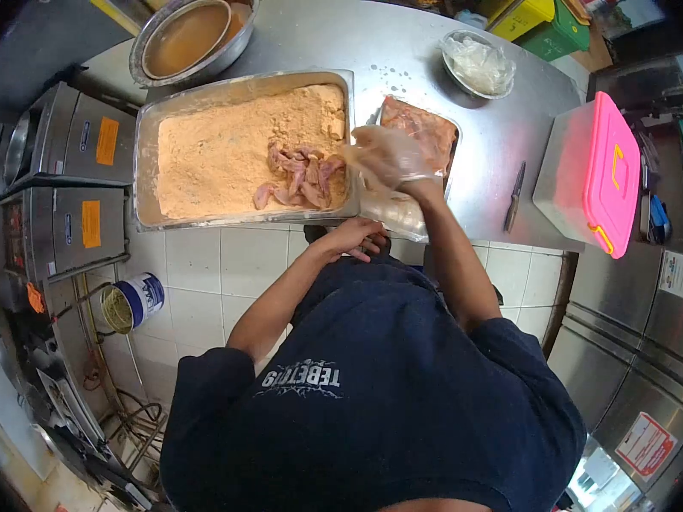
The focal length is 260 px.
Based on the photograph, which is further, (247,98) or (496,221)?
(496,221)

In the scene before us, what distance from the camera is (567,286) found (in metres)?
1.362

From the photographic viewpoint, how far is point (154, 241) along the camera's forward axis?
1344 mm

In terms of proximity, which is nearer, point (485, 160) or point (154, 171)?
point (154, 171)

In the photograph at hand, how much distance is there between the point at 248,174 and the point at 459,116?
22.07 inches

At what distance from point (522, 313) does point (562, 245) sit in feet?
3.753

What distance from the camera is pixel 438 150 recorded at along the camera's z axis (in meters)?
0.523

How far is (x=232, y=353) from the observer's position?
0.345 meters

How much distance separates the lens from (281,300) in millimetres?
420

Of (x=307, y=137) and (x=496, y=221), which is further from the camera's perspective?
(x=496, y=221)

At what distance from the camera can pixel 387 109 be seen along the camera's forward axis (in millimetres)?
509

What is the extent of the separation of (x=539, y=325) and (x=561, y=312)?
0.220 metres

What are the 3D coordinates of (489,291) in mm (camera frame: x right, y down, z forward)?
(223, 53, 349)

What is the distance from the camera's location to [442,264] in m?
0.345

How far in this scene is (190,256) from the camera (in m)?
1.378

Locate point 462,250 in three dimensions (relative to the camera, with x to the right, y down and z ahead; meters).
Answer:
(0.165, -0.008, 0.335)

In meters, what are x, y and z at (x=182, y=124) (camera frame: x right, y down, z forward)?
(-0.411, -0.343, 0.531)

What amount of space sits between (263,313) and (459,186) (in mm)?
554

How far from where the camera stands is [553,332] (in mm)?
1391

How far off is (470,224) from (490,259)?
103.9 centimetres

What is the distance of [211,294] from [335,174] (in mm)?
1201
